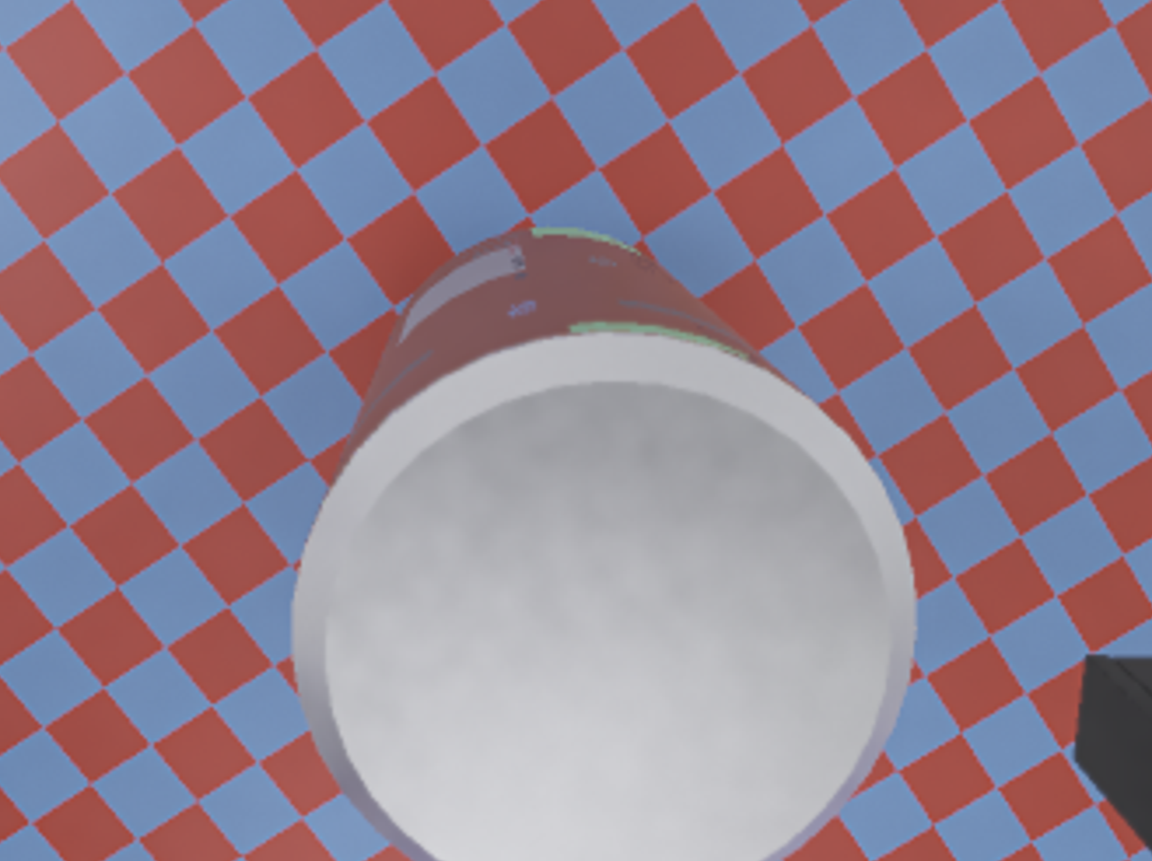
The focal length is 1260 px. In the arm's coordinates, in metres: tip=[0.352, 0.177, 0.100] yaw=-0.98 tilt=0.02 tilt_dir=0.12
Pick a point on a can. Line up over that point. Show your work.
Can: at (597, 589)
Going straight down, the gripper lands at: (498, 636)
Offset right in the picture ≈ 0.011 m
Offset up in the picture ≈ 0.005 m
Picture right, in the arm's axes = (cos(yaw), sin(yaw)) = (cos(-0.98), sin(-0.98)) = (0.557, -0.830)
Picture up, in the arm's axes = (-sin(yaw), cos(yaw)) = (0.830, 0.557)
Move = offset right × picture right + offset up × picture up = 0.011 × (0.557, -0.830) + 0.005 × (0.830, 0.557) = (0.010, -0.006) m
Target = tip + move = (0.352, 0.177) + (0.010, -0.006) = (0.362, 0.171) m
Length of the move = √(0.010² + (-0.006)²) = 0.012 m
Lined up already (within 0.02 m)? 0.012 < 0.02, so yes
